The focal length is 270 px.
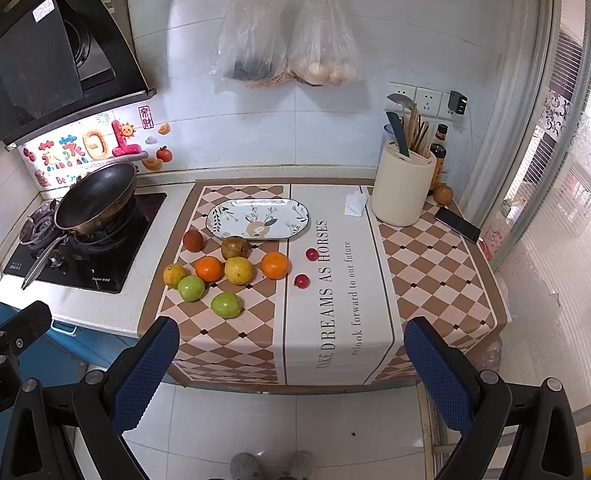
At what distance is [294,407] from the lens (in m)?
1.06

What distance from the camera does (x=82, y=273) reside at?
1.999 ft

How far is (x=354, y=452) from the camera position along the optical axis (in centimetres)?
90.7

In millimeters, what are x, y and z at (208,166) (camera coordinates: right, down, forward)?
(-295, -251, 866)

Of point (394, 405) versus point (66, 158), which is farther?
point (394, 405)

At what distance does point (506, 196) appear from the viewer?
662 millimetres

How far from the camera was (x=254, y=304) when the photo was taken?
1.877ft

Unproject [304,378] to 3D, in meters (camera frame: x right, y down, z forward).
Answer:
(0.023, 0.358, 0.640)

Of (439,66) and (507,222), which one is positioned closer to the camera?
(439,66)

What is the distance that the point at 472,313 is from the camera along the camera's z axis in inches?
21.06

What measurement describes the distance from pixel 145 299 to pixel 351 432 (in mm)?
1027

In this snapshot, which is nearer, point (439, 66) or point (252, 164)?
point (439, 66)

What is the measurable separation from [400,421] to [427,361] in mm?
1293

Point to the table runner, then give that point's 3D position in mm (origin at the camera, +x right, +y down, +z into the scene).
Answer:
[328, 293], at (73, 118, 591)

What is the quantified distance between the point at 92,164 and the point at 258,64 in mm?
767

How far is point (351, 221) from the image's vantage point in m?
0.75

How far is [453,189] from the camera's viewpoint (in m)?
0.91

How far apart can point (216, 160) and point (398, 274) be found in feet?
2.16
